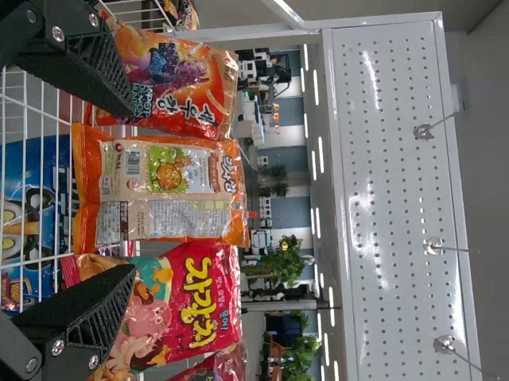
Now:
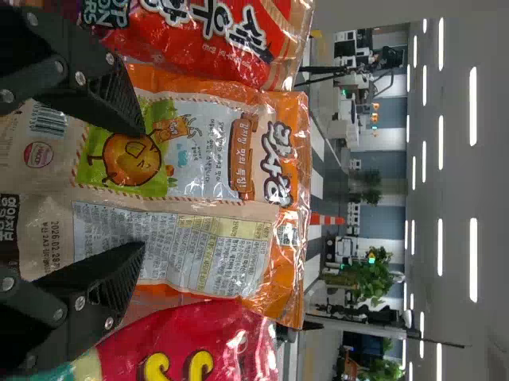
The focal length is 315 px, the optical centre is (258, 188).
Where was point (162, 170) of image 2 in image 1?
[182, 181]
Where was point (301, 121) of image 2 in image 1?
[236, 152]
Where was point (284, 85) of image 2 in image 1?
[225, 136]
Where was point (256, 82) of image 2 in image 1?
[210, 137]
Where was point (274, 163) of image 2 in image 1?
[227, 174]
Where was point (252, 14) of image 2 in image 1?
[207, 107]
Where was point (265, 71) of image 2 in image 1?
[215, 131]
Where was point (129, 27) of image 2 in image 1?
[150, 117]
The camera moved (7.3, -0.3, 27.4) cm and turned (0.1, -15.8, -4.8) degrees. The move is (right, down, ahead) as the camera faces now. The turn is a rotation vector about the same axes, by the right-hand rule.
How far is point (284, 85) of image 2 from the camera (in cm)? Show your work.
In image 1: (225, 136)
Lens distortion: small
Corrected for the turn = (225, 136) rotated by (-0.1, 15.8, 4.8) degrees = (317, 137)
Shift in y = 137 - 85 = 52 px
Pixels from centre = 137 - 188 = -51 px
Depth = (focal length × move down - pixels from centre × move ahead) / shift = (315 × (-0.3) - (-51) × 27.4) / 52 = (-94.5 - (-1397.4)) / 52 = 1302.9 / 52 = 25.1 cm
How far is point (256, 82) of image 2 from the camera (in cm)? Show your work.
In image 1: (210, 137)
Lens distortion: small
Corrected for the turn = (210, 137) rotated by (-0.1, 15.8, 4.8) degrees = (302, 137)
Shift in y = 137 - 82 = 55 px
Pixels from centre = 137 - 188 = -51 px
Depth = (focal length × move down - pixels from centre × move ahead) / shift = (315 × (-0.3) - (-51) × 27.4) / 55 = (-94.5 - (-1397.4)) / 55 = 1302.9 / 55 = 23.7 cm
